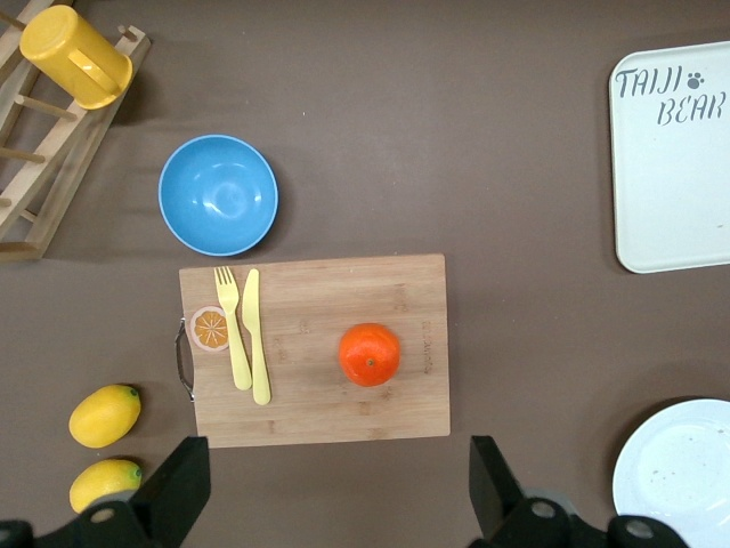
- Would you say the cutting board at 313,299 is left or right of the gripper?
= left
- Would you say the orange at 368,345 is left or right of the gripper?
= right
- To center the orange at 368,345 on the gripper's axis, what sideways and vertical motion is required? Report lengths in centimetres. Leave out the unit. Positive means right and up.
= [1, -4]
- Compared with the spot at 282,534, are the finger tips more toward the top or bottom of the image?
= top
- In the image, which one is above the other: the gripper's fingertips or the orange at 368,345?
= the orange at 368,345
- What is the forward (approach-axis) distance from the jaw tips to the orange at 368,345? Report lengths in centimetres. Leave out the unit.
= 34
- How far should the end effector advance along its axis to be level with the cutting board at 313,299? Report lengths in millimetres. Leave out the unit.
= 388
